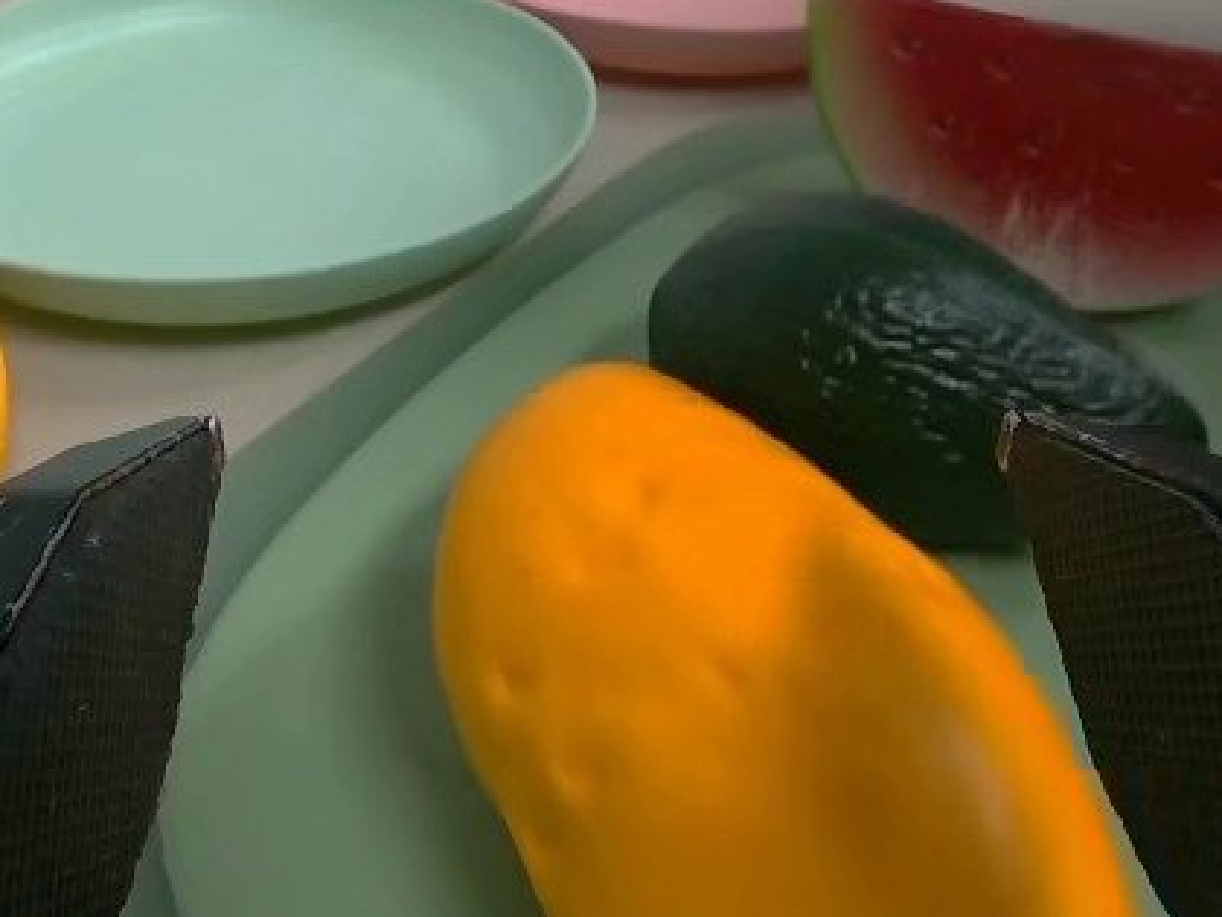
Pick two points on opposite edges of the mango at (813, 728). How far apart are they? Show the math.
Actual span ≈ 5.3 cm
Edges: (528, 871), (999, 635)
Span in the image = sqrt((999 - 528)^2 + (871 - 635)^2) = 527 px
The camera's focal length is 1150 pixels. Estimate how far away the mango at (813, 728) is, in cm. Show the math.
Distance = focal length * actual span / span in the image = 1150 * 5.3 / 527 = 11.6 cm
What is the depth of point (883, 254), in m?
0.175
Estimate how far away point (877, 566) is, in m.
0.118
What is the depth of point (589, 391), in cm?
14.8
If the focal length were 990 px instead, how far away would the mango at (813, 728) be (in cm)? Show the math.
Distance = focal length * actual span / span in the image = 990 * 5.3 / 527 = 10.0 cm
